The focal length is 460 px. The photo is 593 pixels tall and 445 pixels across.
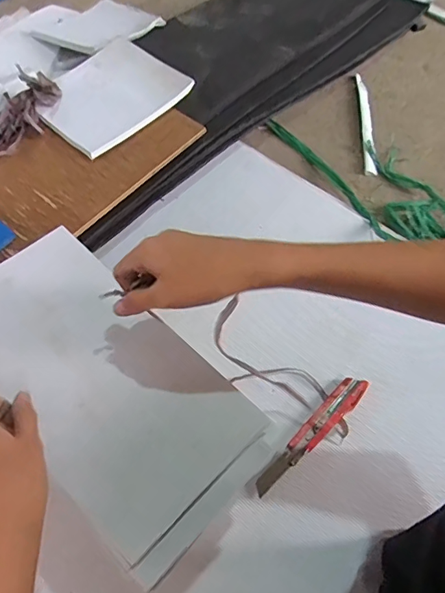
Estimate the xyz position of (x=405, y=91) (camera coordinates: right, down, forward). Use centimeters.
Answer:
(37.7, -42.2, 95.2)

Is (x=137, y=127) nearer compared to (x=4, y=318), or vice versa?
(x=4, y=318)

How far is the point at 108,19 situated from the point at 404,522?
0.983 metres

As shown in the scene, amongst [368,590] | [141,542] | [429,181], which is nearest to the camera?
[141,542]

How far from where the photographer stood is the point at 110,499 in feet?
1.102

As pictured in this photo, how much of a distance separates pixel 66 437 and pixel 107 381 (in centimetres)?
5.4

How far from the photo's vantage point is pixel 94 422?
1.210ft

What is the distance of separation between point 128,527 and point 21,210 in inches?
19.28

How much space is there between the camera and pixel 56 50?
2.926 ft

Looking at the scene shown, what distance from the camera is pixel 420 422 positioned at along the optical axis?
1.962ft

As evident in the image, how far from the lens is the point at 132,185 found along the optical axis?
0.692 metres

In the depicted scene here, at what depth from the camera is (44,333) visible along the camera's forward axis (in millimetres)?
406

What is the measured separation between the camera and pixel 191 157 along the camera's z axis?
2.451 ft

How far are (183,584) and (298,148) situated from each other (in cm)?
71.6

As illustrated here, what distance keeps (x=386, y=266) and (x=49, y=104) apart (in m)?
0.629

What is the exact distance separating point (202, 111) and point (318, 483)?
1.983 ft

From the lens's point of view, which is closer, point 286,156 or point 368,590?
point 368,590

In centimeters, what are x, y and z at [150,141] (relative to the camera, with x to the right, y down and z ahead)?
(-11.3, -24.2, 72.5)

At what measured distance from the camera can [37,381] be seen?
0.383m

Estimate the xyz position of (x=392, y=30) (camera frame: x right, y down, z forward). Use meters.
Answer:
(0.372, -0.583, 1.018)

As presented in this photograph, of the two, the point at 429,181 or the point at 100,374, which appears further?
the point at 429,181

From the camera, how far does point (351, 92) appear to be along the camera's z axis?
0.951 metres

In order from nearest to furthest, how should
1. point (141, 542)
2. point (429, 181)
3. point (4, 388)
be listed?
point (141, 542)
point (4, 388)
point (429, 181)
